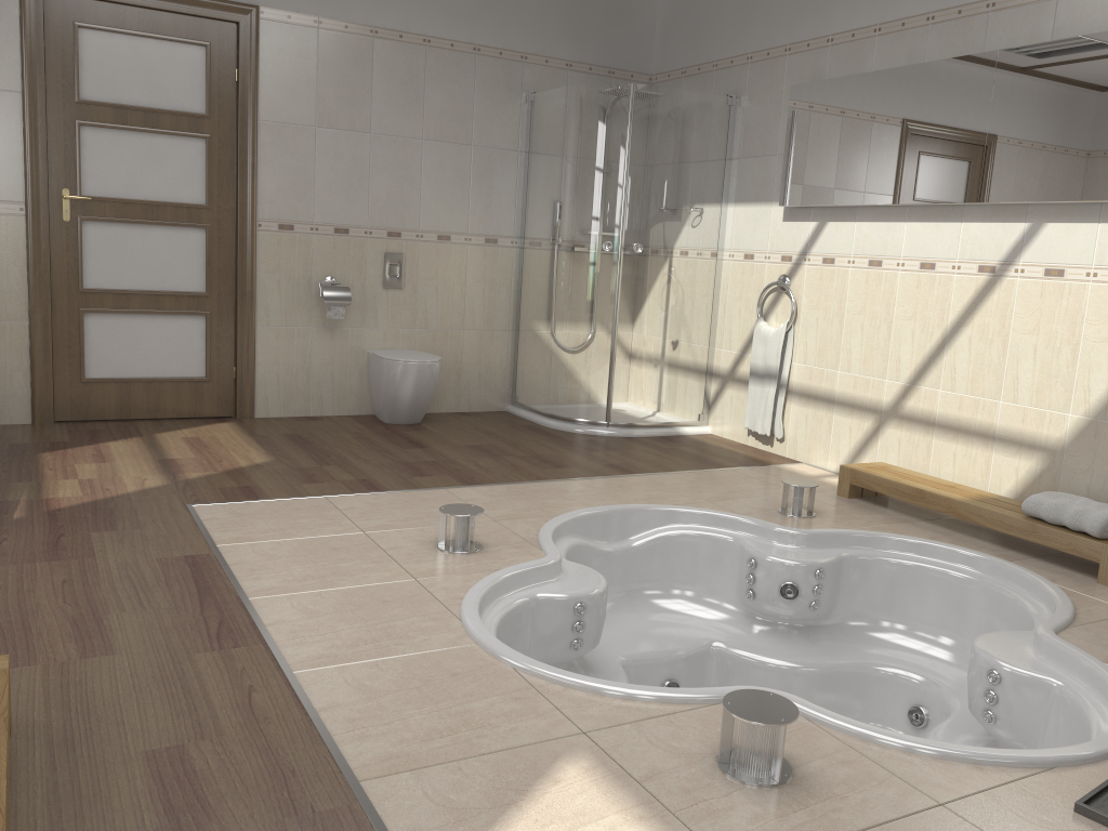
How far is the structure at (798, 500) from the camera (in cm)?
393.3
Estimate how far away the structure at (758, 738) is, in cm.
192.0
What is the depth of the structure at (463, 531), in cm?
321.0
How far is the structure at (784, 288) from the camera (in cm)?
507.1
